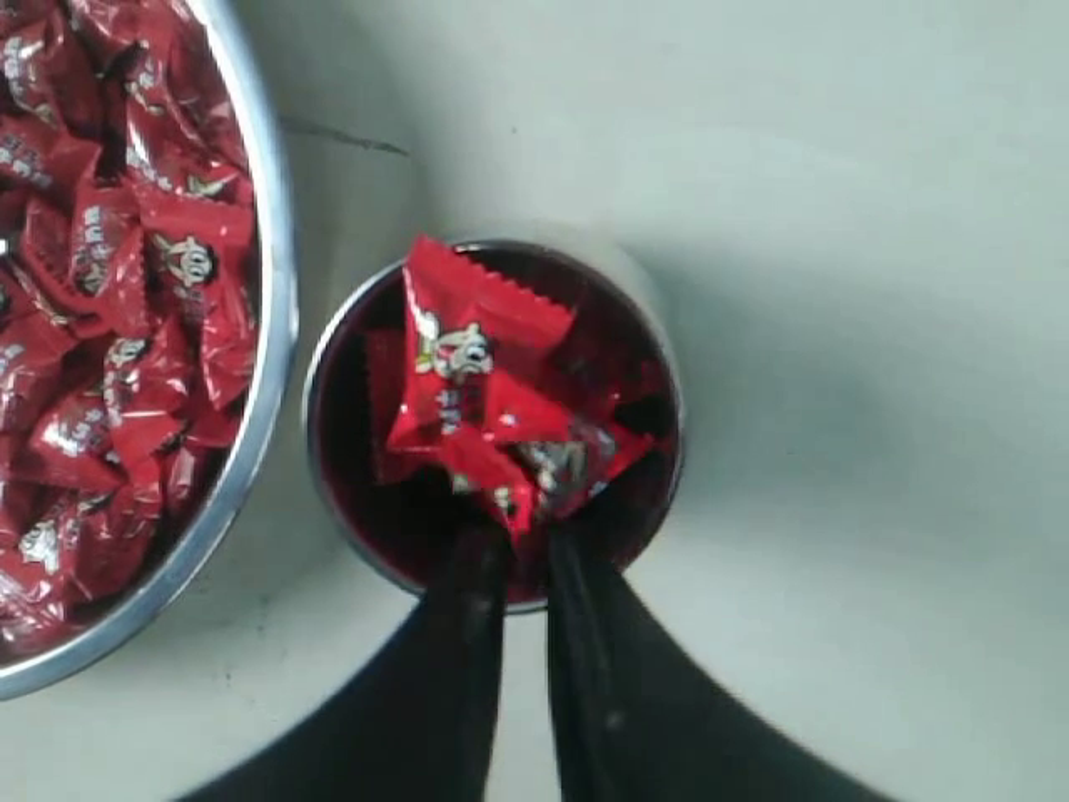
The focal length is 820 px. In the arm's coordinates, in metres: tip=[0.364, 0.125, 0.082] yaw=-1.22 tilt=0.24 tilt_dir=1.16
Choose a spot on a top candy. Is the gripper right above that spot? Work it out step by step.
Top candy: at (466, 393)
Spot straight below the gripper: (588, 417)
Error right in the image ≈ -0.012 m
Error up in the image ≈ 0.025 m
Image right, in the arm's axes = (cos(yaw), sin(yaw)) = (cos(-1.22), sin(-1.22)) = (0.344, -0.939)
Image up, in the arm's axes = (-sin(yaw), cos(yaw)) = (0.939, 0.344)
Move = error right × image right + error up × image up = -0.012 × (0.344, -0.939) + 0.025 × (0.939, 0.344) = (0.019, 0.020) m
Target = tip + move = (0.364, 0.125) + (0.019, 0.020) = (0.383, 0.145) m
Length of the move = √(0.019² + 0.020²) = 0.028 m
Lined up (within 0.02 m)? 0.028 ≥ 0.02, so no
